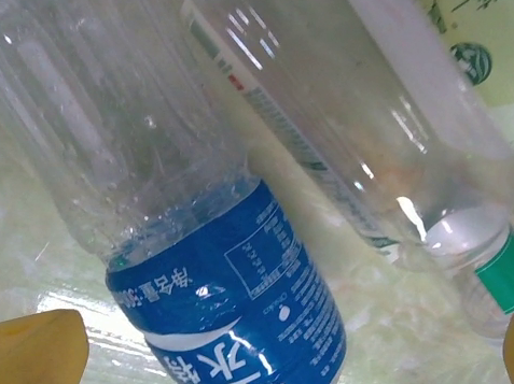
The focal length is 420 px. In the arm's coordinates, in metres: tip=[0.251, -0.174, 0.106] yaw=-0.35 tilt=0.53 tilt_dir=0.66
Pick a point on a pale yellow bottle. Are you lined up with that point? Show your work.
Pale yellow bottle: at (509, 3)
Going straight down, the gripper lands at: (263, 268)
Error right in the picture ~ 0.084 m
Error up in the picture ~ 0.085 m
Picture right, in the arm's axes = (cos(yaw), sin(yaw)) = (cos(-0.35), sin(-0.35)) = (0.939, -0.343)
Picture up, in the arm's axes = (-sin(yaw), cos(yaw)) = (0.343, 0.939)
Move = error right * picture right + error up * picture up = 0.084 * (0.939, -0.343) + 0.085 * (0.343, 0.939) = (0.108, 0.051) m
New position = tip + move = (0.251, -0.174) + (0.108, 0.051) = (0.359, -0.123) m
Length of the move = sqrt(0.108**2 + 0.051**2) = 0.119 m
Lined up (within 0.02 m)? 0.119 >= 0.02, so no
